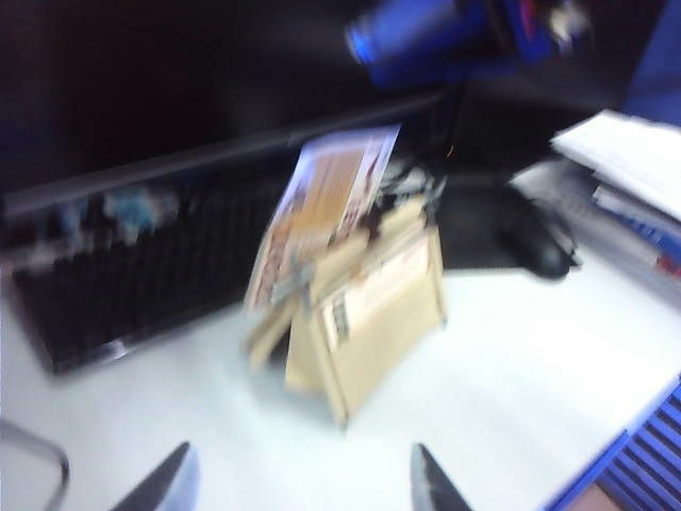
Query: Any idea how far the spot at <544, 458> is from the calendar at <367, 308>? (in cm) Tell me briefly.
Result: The distance is about 21 centimetres.
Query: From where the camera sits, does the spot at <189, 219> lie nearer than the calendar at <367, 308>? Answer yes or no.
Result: No
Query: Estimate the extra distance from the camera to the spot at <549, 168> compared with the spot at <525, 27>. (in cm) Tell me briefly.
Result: My estimate is 65 centimetres.
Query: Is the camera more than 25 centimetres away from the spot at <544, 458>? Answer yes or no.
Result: Yes
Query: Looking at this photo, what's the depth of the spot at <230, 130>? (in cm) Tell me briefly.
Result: 51 centimetres from the camera.
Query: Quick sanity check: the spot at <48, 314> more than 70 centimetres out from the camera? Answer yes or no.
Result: No
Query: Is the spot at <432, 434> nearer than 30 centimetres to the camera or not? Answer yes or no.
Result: No
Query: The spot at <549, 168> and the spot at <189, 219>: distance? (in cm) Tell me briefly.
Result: About 65 centimetres, straight-line.
